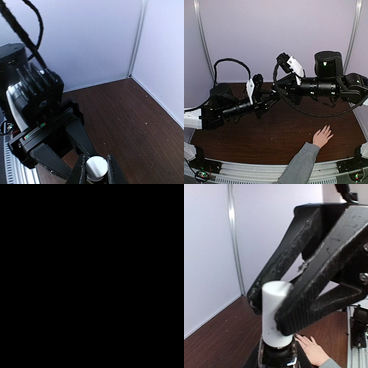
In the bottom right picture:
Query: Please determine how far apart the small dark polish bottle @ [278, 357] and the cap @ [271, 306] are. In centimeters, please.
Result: 3.3 cm or so.
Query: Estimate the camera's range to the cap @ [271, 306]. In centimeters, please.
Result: Its depth is about 5.3 cm.
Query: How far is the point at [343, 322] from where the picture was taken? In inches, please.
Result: It's roughly 21.3 in from the lens.
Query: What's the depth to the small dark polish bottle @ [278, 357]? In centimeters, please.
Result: 6.1 cm.
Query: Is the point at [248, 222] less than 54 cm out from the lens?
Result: No.
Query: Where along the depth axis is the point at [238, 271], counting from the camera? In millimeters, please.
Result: 887 mm or so.
